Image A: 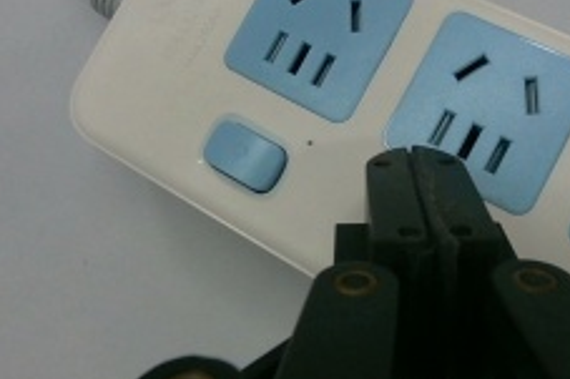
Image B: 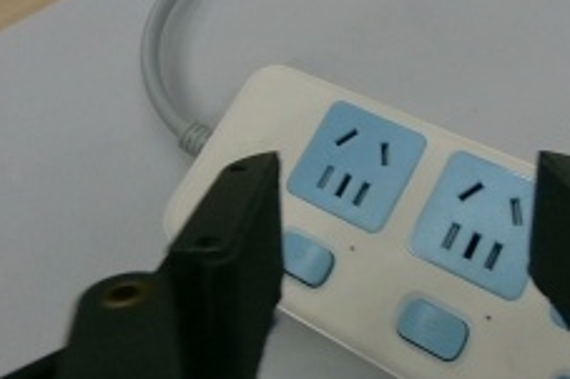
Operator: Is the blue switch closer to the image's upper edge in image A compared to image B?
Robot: yes
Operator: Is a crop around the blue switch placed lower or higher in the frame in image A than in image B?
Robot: higher
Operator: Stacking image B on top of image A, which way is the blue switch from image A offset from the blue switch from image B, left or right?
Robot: left
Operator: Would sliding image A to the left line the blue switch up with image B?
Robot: no
